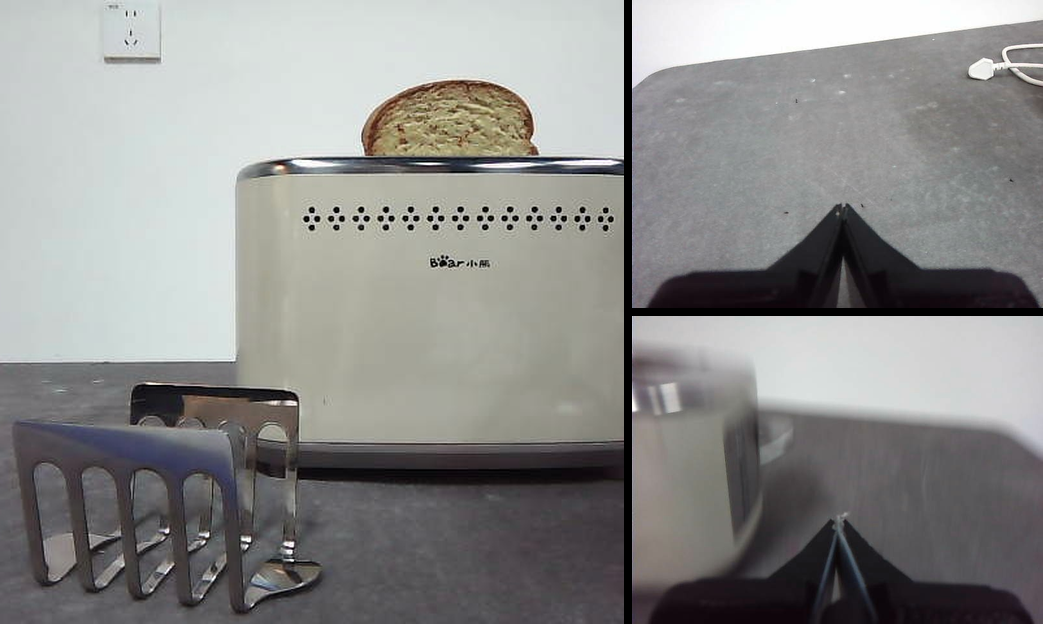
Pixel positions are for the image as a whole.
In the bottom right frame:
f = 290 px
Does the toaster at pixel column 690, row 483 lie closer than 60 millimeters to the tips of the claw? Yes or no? No.
